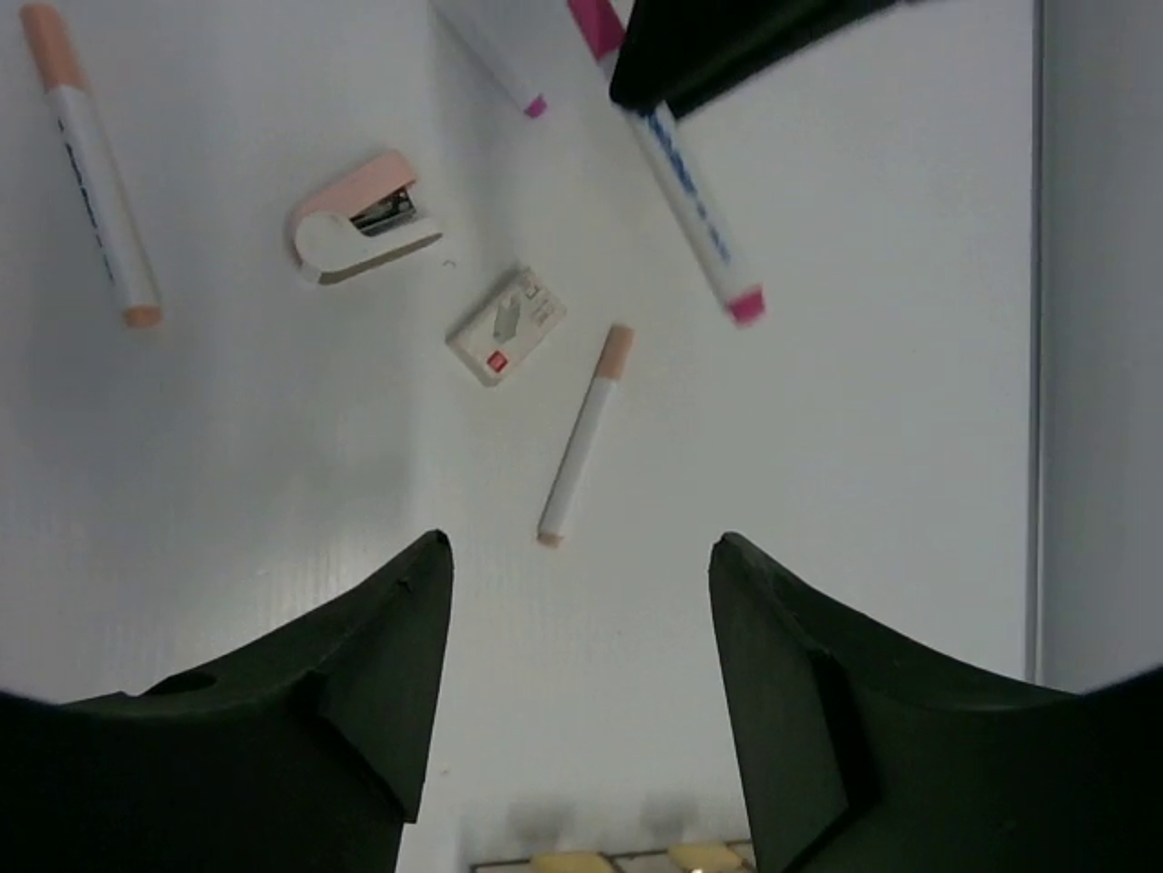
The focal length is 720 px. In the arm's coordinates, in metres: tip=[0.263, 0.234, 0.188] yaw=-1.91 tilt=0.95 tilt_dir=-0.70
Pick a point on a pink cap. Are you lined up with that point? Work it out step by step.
Pink cap: pixel (749, 308)
Spot straight below the gripper: (390, 496)
Offset right in the image: about 0.069 m
Offset up in the image: about 0.062 m
Image right, in the arm's axes = (cos(yaw), sin(yaw)) = (cos(-1.91), sin(-1.91)) = (-0.333, -0.943)
Image up, in the arm's axes = (-sin(yaw), cos(yaw)) = (0.943, -0.333)
Move = offset right * image right + offset up * image up = 0.069 * (-0.333, -0.943) + 0.062 * (0.943, -0.333) = (0.035, -0.086) m
Target = tip + move = (0.263, 0.234) + (0.035, -0.086) = (0.298, 0.148) m
Distance to move = sqrt(0.035^2 + (-0.086)^2) = 0.093 m
Lined up (within 0.02 m)? 0.093 >= 0.02, so no
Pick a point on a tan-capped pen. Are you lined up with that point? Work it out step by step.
Tan-capped pen: pixel (611, 364)
Spot straight below the gripper: (390, 496)
Offset right in the image: about 0.114 m
Offset up in the image: about 0.067 m
Image right, in the arm's axes = (cos(yaw), sin(yaw)) = (cos(-1.91), sin(-1.91)) = (-0.333, -0.943)
Image up, in the arm's axes = (-sin(yaw), cos(yaw)) = (0.943, -0.333)
Move = offset right * image right + offset up * image up = 0.114 * (-0.333, -0.943) + 0.067 * (0.943, -0.333) = (0.025, -0.130) m
Target = tip + move = (0.263, 0.234) + (0.025, -0.130) = (0.288, 0.104) m
Distance to move = sqrt(0.025^2 + (-0.130)^2) = 0.132 m
Lined up (within 0.02 m)? 0.132 >= 0.02, so no
